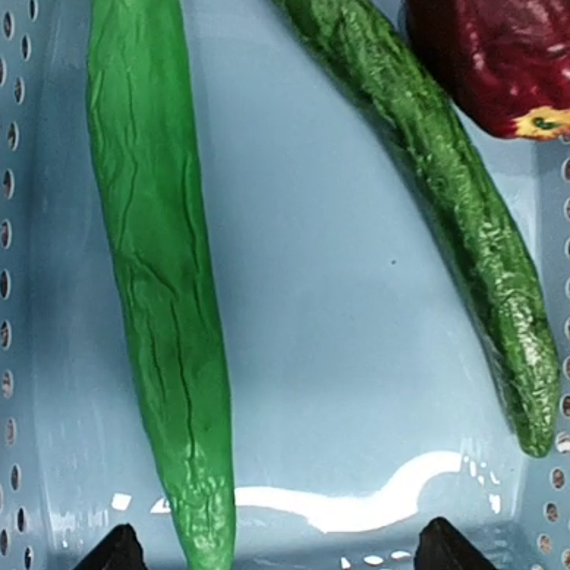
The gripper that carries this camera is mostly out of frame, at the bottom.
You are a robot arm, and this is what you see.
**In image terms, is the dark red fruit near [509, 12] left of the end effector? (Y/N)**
N

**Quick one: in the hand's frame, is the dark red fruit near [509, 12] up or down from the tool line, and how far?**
Moving 108 mm up aligns it.

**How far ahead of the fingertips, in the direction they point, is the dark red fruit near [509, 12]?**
73 mm forward.

